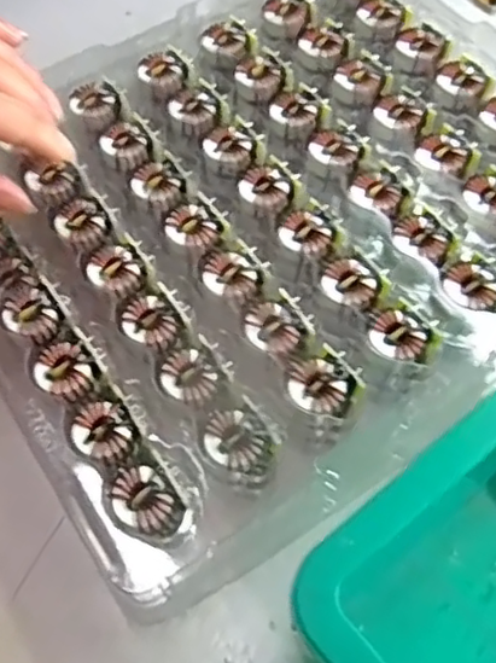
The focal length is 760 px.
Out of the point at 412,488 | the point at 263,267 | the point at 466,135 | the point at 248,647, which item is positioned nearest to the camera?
the point at 412,488

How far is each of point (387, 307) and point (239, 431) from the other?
0.084 meters

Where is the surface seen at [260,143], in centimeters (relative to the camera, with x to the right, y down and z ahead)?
(0.6, -9.2, 36.7)

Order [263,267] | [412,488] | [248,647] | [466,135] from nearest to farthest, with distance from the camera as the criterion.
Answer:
[412,488]
[248,647]
[263,267]
[466,135]

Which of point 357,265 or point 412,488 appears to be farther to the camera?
point 357,265

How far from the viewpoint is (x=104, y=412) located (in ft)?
0.978

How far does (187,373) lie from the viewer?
0.306 metres

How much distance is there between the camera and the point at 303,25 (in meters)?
0.406

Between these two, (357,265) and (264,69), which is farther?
(264,69)

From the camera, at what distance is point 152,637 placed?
303 millimetres

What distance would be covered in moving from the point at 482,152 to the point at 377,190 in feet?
0.183

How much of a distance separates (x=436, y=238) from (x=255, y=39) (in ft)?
0.505

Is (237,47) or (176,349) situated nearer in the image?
(176,349)

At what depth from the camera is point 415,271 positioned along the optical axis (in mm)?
330

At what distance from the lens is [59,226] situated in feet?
1.123

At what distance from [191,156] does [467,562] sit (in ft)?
0.712

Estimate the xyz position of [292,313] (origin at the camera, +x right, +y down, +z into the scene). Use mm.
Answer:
(19, -8, 319)

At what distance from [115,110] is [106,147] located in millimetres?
26

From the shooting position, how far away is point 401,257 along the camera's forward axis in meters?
0.334

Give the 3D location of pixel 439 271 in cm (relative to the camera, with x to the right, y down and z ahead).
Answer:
(8.3, -2.6, 33.0)

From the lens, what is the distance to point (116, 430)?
0.968 feet

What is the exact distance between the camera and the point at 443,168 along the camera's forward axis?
0.357 m

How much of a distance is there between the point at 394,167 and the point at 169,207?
108 millimetres
